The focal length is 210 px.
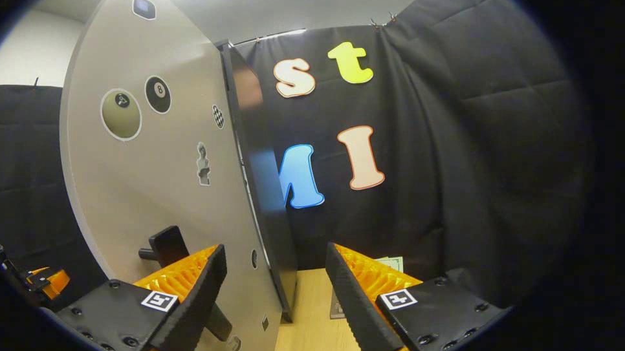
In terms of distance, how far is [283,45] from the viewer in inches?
34.29

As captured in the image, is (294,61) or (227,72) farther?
(294,61)

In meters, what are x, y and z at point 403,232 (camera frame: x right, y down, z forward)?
(0.438, 0.305, 0.878)

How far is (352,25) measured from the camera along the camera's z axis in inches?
35.19

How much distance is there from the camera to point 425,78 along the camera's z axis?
2.395 feet

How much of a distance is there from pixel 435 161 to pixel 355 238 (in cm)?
51.7

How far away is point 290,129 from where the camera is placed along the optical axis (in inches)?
34.31

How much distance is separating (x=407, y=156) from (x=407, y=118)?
0.626ft

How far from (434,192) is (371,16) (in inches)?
46.43

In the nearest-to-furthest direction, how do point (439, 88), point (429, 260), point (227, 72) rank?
point (227, 72), point (439, 88), point (429, 260)

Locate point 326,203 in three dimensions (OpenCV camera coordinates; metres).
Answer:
(0.063, 0.137, 0.887)

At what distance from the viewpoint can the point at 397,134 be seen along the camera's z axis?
34.09 inches

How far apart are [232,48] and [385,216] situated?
92.5 cm

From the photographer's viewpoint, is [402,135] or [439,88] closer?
[439,88]

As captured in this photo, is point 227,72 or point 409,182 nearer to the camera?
point 227,72

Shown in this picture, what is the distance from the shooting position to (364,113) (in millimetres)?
886

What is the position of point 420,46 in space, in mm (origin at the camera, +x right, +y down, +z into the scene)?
(540, -634, 673)

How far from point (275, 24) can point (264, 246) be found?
1.442 m

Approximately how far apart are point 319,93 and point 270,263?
0.806 meters

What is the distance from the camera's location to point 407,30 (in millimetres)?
699

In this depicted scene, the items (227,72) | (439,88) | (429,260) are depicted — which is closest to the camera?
(227,72)

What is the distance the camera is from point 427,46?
0.635 m

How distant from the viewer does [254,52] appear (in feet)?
2.825
